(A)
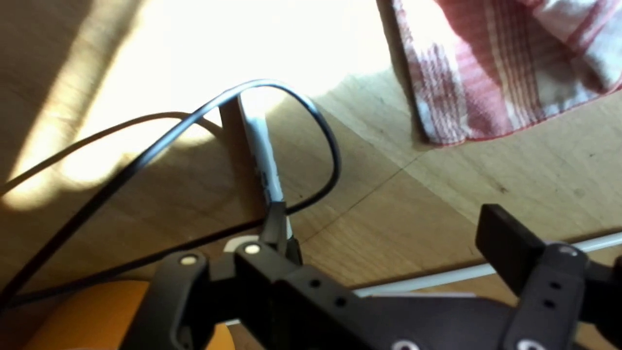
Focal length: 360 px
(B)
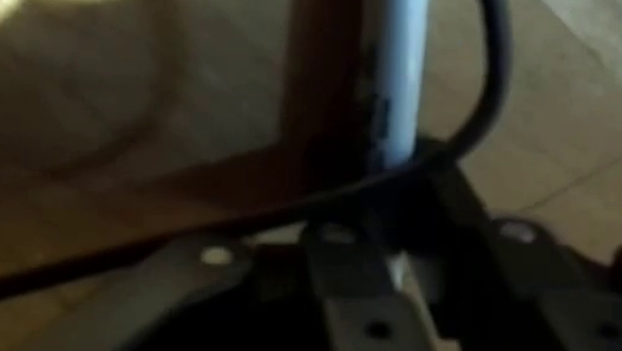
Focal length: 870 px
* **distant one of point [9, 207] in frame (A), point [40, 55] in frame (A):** point [9, 207] in frame (A)
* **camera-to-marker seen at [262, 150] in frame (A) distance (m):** 0.181
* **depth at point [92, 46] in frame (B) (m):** 0.157
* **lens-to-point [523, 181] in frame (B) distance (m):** 0.177
